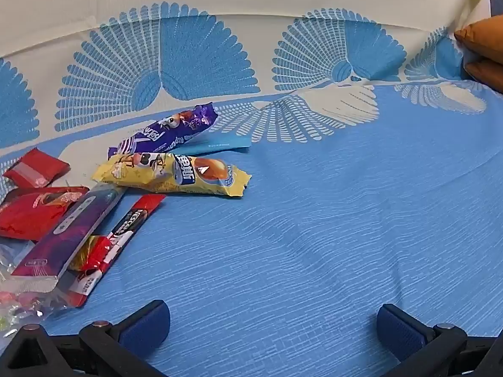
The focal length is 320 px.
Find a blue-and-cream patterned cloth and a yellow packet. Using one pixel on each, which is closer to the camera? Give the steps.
Blue-and-cream patterned cloth: at (401, 183), depth ≈ 25.5 cm
Yellow packet: at (151, 172), depth ≈ 21.9 cm
Depths: 21.9 < 25.5
Answer: yellow packet
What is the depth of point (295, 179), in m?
0.25
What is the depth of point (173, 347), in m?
0.14
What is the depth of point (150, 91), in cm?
34.5
